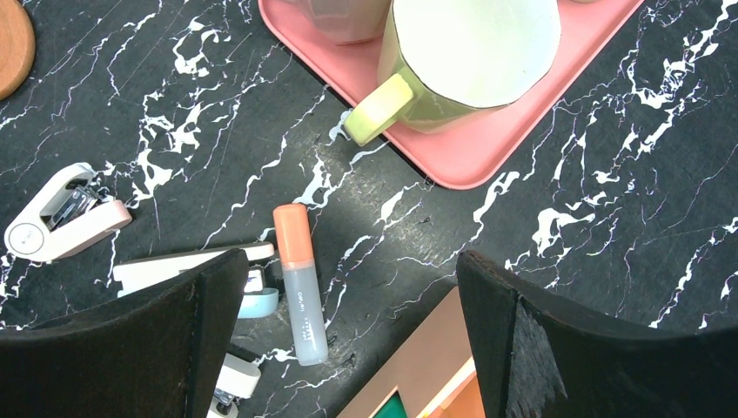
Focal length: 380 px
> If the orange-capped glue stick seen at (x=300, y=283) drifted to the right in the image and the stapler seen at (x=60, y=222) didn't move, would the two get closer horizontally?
No.
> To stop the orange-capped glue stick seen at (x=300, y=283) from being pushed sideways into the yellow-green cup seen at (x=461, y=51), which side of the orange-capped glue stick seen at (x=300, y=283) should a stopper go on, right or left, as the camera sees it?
Right.
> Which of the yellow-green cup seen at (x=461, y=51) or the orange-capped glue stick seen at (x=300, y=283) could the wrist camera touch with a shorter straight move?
The yellow-green cup.
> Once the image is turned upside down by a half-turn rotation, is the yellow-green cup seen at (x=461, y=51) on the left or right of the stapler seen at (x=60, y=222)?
Left.
